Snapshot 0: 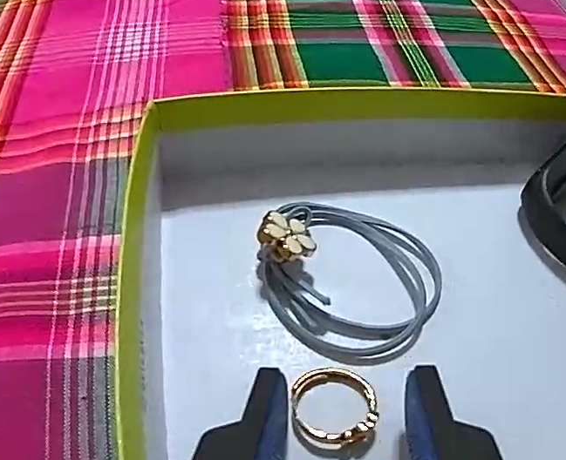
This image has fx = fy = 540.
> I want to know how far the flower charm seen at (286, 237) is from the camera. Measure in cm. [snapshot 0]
15
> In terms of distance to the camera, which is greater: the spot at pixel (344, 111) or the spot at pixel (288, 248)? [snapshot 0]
spot at pixel (344, 111)
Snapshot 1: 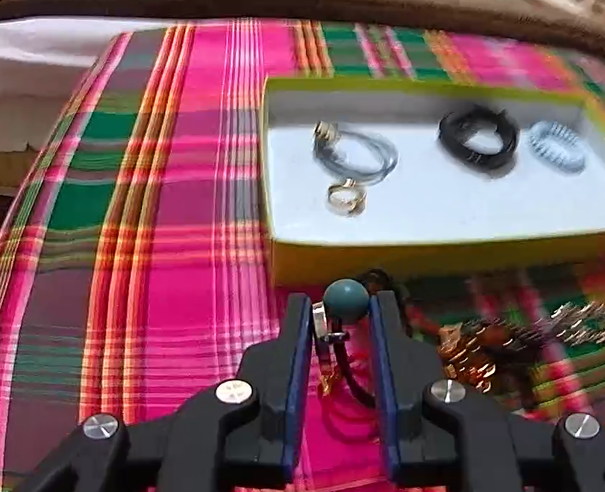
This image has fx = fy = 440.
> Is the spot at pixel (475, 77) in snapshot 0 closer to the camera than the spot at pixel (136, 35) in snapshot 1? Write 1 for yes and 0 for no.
1
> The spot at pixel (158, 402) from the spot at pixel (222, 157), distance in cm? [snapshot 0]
8
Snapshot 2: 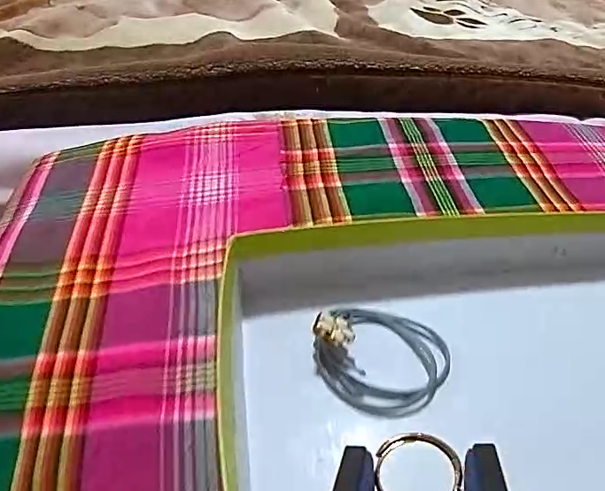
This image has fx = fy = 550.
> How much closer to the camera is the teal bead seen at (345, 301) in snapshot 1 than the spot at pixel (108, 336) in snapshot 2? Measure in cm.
11
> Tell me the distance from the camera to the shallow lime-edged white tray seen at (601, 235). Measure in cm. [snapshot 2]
25
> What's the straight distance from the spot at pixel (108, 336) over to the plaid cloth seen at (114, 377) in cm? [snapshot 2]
2
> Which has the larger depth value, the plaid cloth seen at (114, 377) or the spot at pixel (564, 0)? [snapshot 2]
spot at pixel (564, 0)
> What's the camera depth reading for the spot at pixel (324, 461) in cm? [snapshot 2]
18
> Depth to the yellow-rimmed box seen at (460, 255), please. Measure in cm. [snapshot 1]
21
